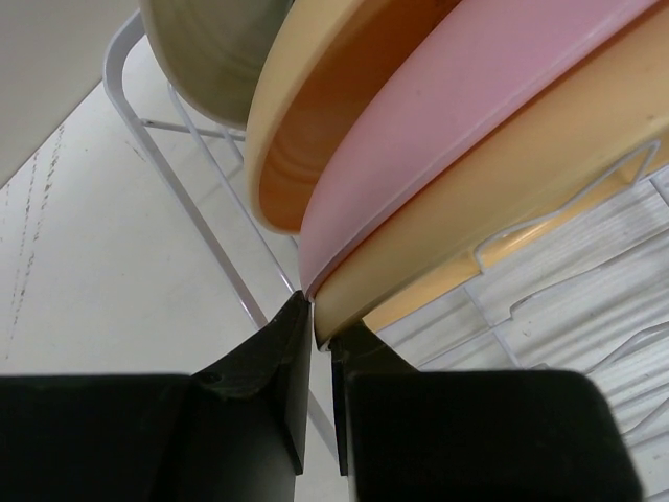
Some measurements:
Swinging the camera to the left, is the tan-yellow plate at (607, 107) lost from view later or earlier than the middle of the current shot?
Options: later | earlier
earlier
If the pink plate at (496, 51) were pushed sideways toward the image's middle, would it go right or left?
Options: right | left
left
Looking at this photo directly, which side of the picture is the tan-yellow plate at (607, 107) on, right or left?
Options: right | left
right
